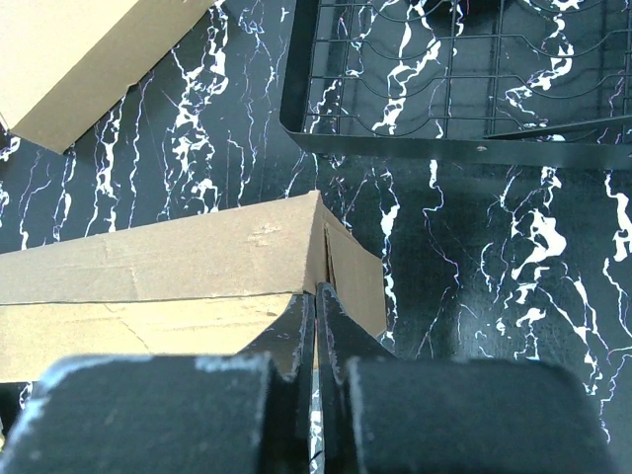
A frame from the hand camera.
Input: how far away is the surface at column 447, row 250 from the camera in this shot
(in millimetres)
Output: 324mm
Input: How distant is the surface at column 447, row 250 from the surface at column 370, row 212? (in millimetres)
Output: 74mm
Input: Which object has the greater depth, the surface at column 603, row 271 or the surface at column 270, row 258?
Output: the surface at column 603, row 271
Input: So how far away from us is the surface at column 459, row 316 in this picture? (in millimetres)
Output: 315mm
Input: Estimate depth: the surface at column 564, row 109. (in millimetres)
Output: 313mm
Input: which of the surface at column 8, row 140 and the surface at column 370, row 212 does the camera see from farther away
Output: the surface at column 8, row 140
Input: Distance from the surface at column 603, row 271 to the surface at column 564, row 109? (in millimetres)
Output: 134mm
